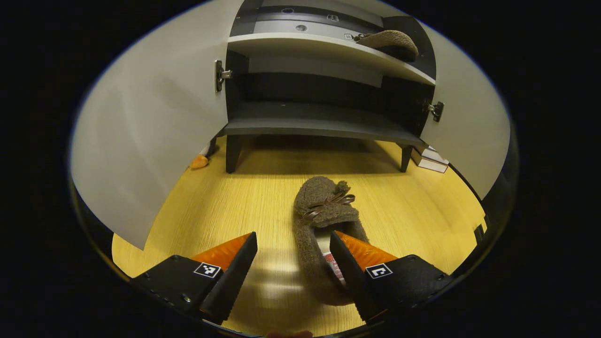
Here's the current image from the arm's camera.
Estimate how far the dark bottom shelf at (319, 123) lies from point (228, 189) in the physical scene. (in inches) 8.8
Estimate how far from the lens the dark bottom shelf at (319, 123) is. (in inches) 10.2
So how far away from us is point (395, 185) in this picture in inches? 12.0
